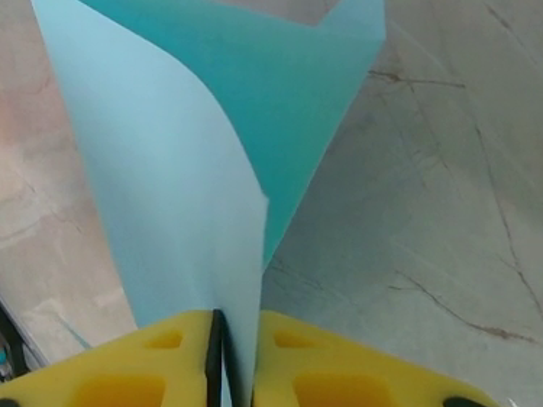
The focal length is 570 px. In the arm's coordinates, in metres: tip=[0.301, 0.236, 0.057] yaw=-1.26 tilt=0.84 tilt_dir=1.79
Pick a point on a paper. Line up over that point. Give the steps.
Paper: at (257, 106)
Where the gripper would land: (393, 226)
Gap right in the picture ~ -0.011 m
Gap up in the picture ~ 0.033 m
Picture right, in the arm's axes = (cos(yaw), sin(yaw)) = (cos(-1.26), sin(-1.26)) = (0.306, -0.952)
Picture up, in the arm's axes = (-sin(yaw), cos(yaw)) = (0.952, 0.306)
Move = gap right * picture right + gap up * picture up = -0.011 * (0.306, -0.952) + 0.033 * (0.952, 0.306) = (0.028, 0.021) m
Target = tip + move = (0.301, 0.236) + (0.028, 0.021) = (0.329, 0.257) m
Length of the move = sqrt(0.028**2 + 0.021**2) = 0.035 m
Lined up already (within 0.02 m)? 0.035 >= 0.02, so no
